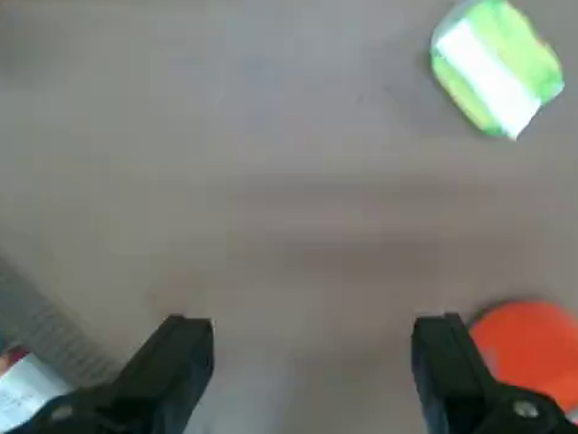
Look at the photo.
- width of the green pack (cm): 14.6
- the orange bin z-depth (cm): 46.1
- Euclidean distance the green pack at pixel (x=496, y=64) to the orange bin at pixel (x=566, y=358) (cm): 31.0
